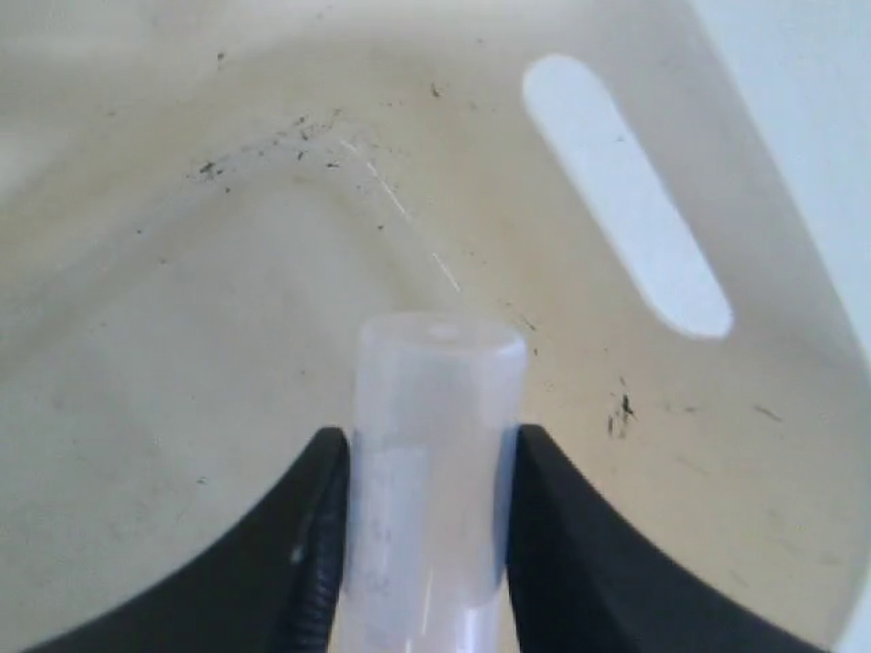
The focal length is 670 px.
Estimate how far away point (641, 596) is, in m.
0.070
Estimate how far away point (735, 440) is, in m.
0.166
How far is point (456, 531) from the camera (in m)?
0.106
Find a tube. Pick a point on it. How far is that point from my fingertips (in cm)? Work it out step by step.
Where the fingertips would meet: pixel (430, 476), depth ≈ 12.0 cm
Tube: pixel (440, 377), depth ≈ 11.0 cm
Ahead = object depth - fingertip depth = 11.0 - 12.0 = -1.0 cm
Right of the fingertips ≈ 0.2 cm
Down from the fingertips ≈ -1.9 cm
Straight-line distance = sqrt(ahead^2 + right^2 + down^2) = sqrt((-1.0)^2 + 0.2^2 + (-1.9)^2) = 2.2 cm
